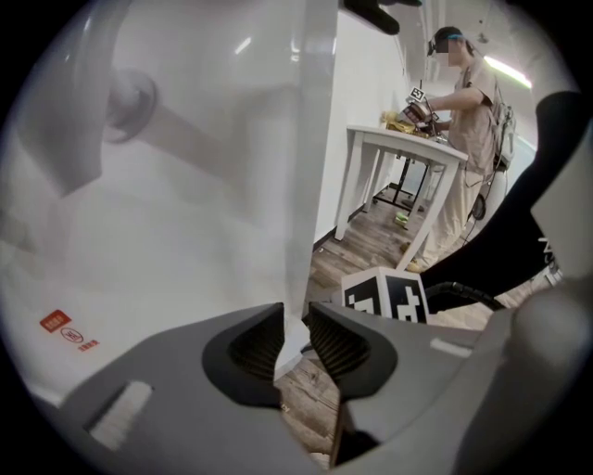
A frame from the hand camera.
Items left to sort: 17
Looking at this photo, what's the depth of the white table located at 402,140 (cm)? Round it. Tell me briefly.
48 cm, roughly.
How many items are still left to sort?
17 items
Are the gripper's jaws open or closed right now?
Slightly open
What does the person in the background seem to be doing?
Handling items at a table
How far away from the viewer does the spot at 401,301 sit (cm)? Round it. Tell me briefly.
It's 9 cm away.
what's the real distance the spot at 405,298 to the spot at 347,271
In cm, please. Round it. Tell me briefly.
That's roughly 75 cm.
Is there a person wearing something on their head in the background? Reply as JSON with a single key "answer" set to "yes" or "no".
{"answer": "yes"}
